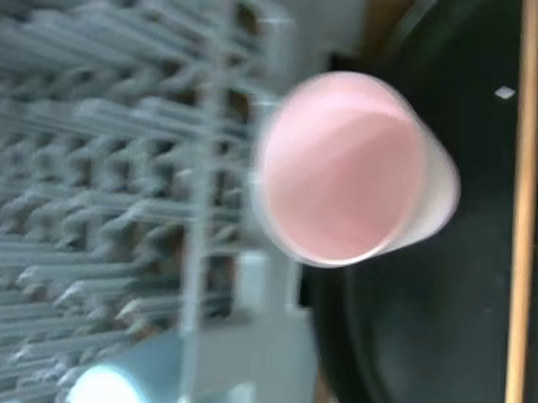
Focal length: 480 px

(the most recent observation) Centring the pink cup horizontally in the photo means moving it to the left.
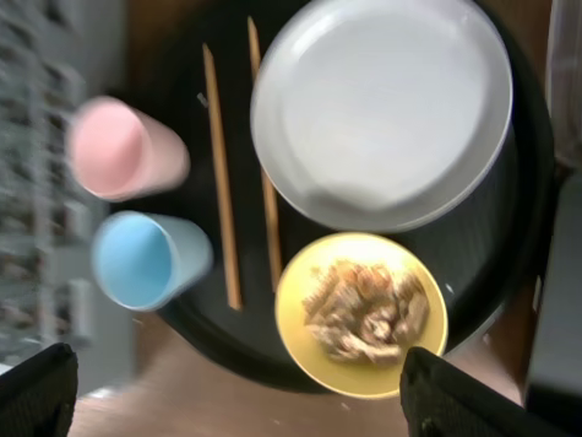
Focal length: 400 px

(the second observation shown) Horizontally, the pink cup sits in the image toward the left.
